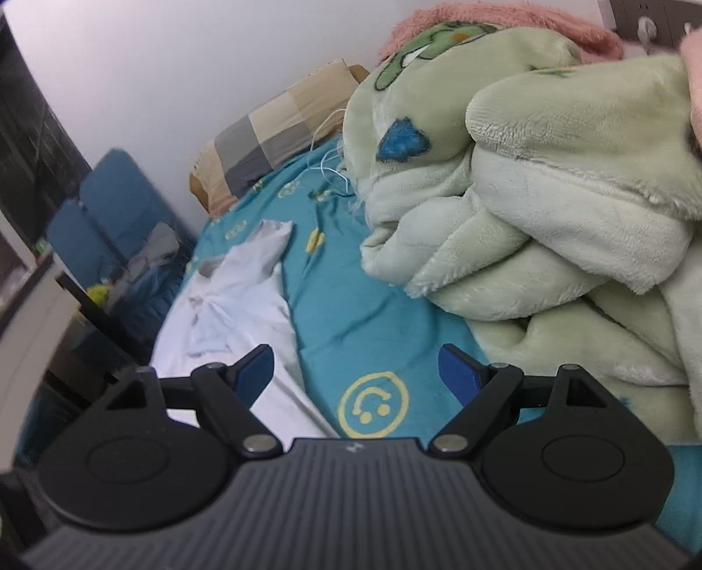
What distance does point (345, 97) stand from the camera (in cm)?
100.9

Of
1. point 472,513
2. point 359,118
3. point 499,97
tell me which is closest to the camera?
point 472,513

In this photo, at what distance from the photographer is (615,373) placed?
0.484 ft

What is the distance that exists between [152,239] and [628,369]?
5.209ft

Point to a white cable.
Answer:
(337, 172)

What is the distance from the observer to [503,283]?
0.687ft

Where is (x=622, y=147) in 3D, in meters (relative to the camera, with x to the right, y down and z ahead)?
(0.141, -0.066, 0.120)

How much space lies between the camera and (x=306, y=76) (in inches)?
44.28

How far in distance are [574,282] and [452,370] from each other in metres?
0.115

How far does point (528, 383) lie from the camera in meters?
0.082

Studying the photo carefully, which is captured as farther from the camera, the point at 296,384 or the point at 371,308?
the point at 371,308

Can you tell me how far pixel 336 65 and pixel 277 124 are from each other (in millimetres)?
325

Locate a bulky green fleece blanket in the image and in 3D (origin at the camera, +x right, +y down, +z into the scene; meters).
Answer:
(549, 211), at (0.106, -0.034, 0.154)

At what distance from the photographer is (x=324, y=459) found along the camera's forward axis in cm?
5.4

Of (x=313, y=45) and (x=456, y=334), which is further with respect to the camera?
(x=313, y=45)

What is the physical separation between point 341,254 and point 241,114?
1002 millimetres

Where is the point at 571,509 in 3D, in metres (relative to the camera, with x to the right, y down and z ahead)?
(0.035, 0.039, 0.033)

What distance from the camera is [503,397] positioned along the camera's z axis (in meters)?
0.071

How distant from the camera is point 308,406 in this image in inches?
12.53
